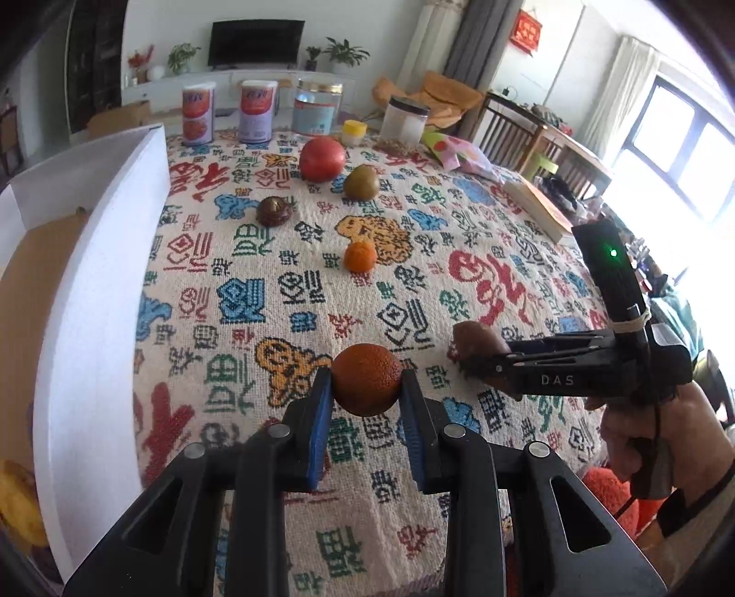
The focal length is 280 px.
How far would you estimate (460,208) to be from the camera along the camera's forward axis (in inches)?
17.24

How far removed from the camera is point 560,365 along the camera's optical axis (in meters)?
0.136

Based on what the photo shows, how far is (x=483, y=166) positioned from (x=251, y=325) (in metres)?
0.596

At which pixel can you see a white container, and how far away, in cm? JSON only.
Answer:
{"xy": [405, 121], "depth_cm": 47.2}

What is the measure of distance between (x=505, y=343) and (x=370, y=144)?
49.9cm

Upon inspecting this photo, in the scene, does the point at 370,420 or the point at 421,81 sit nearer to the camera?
the point at 370,420

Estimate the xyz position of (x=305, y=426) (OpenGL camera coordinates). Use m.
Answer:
(-0.018, -0.037, -0.080)

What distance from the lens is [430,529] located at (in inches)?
5.94

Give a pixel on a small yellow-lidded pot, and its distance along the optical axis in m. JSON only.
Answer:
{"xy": [354, 132], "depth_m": 0.481}

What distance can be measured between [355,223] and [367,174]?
0.240 feet

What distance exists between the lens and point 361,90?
224.2 centimetres

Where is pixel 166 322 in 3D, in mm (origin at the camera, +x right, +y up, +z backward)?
(-170, -16, -201)

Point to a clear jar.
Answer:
(318,107)

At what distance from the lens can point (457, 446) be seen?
0.072 metres

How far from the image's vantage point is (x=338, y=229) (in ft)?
1.061

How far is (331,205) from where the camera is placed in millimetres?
354

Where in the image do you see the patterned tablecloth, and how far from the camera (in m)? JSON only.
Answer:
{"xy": [460, 239], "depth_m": 0.367}

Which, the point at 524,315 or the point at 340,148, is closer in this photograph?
the point at 524,315

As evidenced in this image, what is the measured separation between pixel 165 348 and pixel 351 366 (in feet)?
0.564

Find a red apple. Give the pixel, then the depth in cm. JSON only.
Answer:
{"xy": [322, 159], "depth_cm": 34.2}

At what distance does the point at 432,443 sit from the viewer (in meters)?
0.076

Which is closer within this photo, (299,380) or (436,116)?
(299,380)

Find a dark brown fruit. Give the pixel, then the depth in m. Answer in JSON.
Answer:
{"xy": [274, 210], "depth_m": 0.290}
